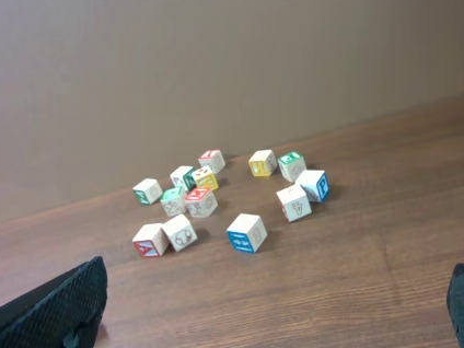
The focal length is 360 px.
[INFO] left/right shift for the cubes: left by 35 millimeters
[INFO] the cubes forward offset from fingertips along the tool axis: 241 millimeters
